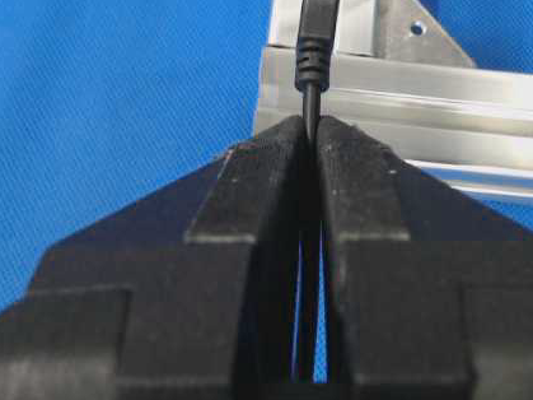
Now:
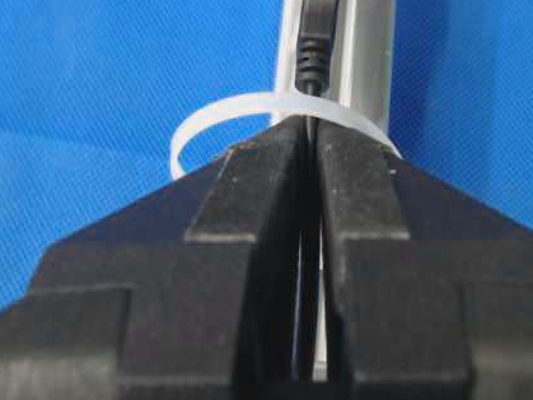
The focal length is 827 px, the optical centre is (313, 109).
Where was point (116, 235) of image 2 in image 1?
on the gripper
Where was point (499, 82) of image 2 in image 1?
out of view
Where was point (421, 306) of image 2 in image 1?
on the gripper
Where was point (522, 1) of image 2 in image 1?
out of view
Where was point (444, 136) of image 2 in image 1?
out of view
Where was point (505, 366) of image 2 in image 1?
on the gripper
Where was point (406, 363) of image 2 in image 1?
on the gripper
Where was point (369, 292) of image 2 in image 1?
on the gripper
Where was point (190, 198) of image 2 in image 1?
on the gripper
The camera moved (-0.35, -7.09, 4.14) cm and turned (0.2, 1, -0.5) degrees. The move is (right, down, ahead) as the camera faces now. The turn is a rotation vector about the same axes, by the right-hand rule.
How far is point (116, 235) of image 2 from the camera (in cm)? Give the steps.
In image 1: it moves with the camera, so can't triangulate
Depth by eye: about 8.8 cm
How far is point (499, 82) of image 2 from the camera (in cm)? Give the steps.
In image 1: out of view, so can't triangulate
Depth by eye: about 24.7 cm
